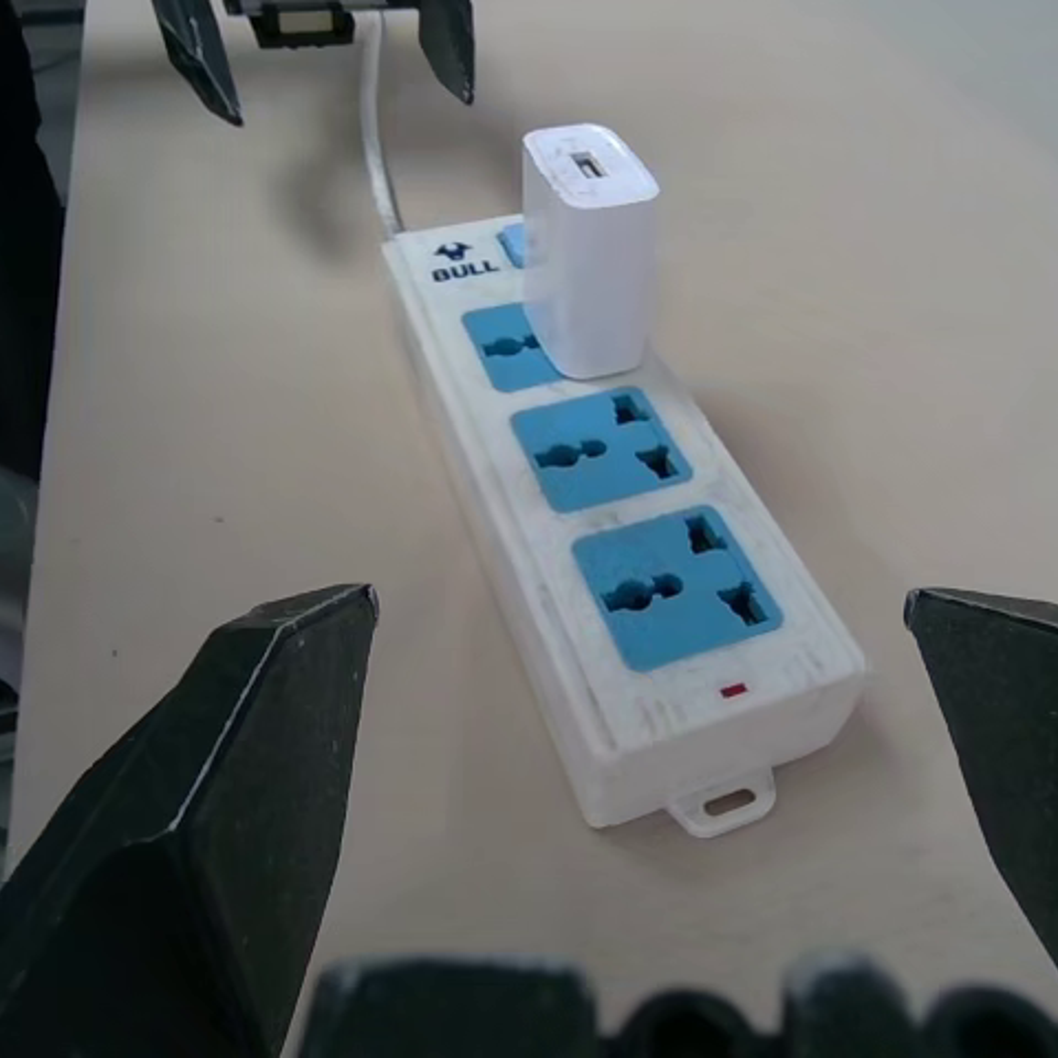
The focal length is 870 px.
Does the power strip need to move down or up in the image so that it reaches the white charger?

up

If we moved the power strip instead of the camera, which way sideways would it need to go to be horizontally centred in the photo?

left

